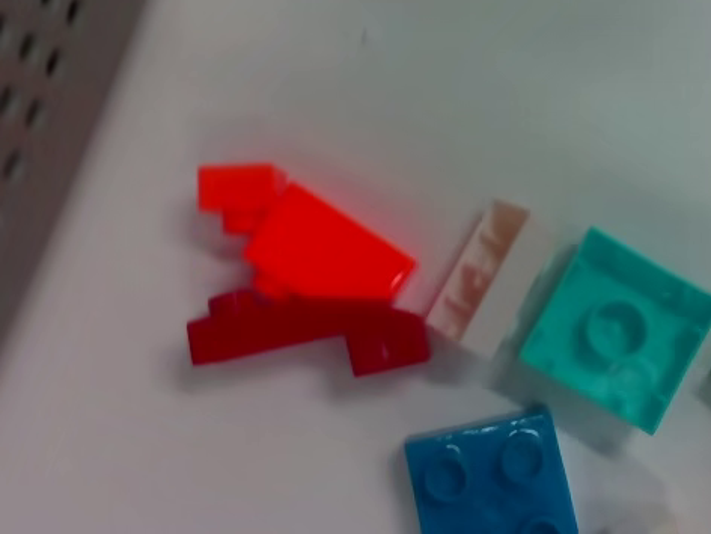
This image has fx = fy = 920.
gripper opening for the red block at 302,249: 1.9 cm
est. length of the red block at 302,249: 2.9 cm
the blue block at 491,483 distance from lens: 18.7 cm
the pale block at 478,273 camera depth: 19.6 cm
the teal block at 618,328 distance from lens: 19.3 cm
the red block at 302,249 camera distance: 18.9 cm
